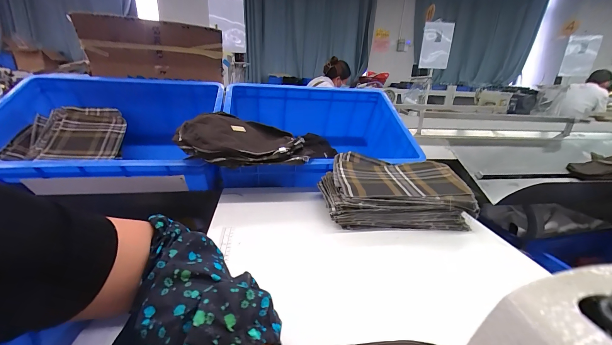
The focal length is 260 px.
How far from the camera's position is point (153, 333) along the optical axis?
213mm

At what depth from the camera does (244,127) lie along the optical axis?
0.648 meters

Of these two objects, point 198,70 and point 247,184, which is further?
point 198,70

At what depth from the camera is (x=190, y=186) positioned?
2.016 feet

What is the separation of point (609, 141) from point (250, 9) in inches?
88.58

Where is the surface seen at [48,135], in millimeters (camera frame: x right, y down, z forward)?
(-641, -91, 649)

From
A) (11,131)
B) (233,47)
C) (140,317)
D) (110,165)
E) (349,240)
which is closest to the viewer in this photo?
(140,317)

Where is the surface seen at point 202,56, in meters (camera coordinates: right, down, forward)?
(-0.353, -0.395, 0.884)

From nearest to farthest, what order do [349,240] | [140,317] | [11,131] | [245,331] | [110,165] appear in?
[245,331]
[140,317]
[349,240]
[110,165]
[11,131]

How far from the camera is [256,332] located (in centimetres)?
20.5

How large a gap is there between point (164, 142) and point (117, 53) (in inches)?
11.65

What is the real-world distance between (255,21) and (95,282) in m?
2.188

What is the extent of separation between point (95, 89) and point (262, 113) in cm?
48.3

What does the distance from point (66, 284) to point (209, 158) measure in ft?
1.031

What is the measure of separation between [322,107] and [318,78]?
4.590ft

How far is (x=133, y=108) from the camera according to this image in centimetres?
78.5

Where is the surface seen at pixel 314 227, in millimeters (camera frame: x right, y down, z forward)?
(16, 103, 490)

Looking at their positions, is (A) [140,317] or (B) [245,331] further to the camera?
(A) [140,317]

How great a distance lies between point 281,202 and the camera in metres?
0.574

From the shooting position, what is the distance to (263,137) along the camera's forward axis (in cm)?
65.6

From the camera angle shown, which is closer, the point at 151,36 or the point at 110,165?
the point at 110,165

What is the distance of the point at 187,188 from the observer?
0.608 metres

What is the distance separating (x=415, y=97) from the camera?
91.33 inches
